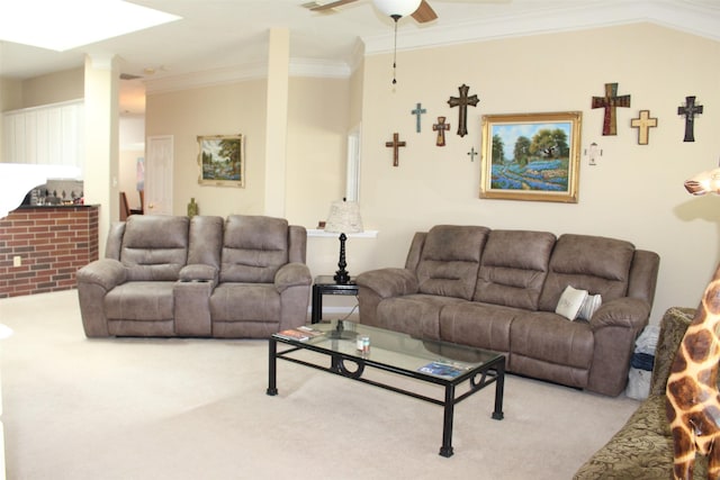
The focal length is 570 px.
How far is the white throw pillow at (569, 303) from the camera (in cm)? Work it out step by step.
Endpoints: (583, 289), (568, 319)
Real size ≈ 23.7 cm
Apparent size = √((583 - 568)² + (319 - 289)²) = 34 px
Depth = focal length × real size / apparent size = 570 × 23.7 / 34 = 397.3 cm
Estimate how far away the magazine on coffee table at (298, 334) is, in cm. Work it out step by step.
Endpoints: (276, 334), (324, 334)
Real size ≈ 30.2 cm
Apparent size = 324 - 276 = 48 px
Depth = focal length × real size / apparent size = 570 × 30.2 / 48 = 358.6 cm
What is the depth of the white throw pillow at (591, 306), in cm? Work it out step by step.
Endpoints: (598, 294), (584, 320)
Real size ≈ 20.9 cm
Apparent size = √((598 - 584)² + (320 - 294)²) = 30 px
Depth = focal length × real size / apparent size = 570 × 20.9 / 30 = 397.1 cm
